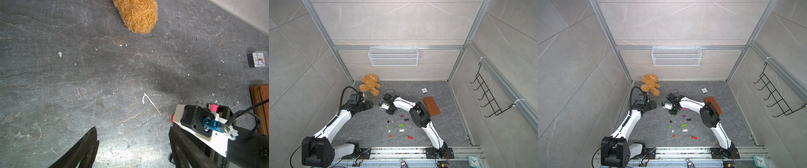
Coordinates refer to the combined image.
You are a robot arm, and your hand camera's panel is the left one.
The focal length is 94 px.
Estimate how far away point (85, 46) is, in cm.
20.7
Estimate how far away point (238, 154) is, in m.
0.14
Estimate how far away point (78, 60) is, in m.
0.20
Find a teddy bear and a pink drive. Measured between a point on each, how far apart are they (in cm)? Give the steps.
Teddy bear: pixel (136, 15), depth ≈ 17.8 cm
Pink drive: pixel (213, 107), depth ≈ 28.8 cm
Difference across the image ≈ 30.6 cm
Depth difference = 28.8 − 17.8 = 11.0 cm
Distance = √(difference across the image² + depth difference²) = √(30.6² + 11.0²) = 32.5 cm
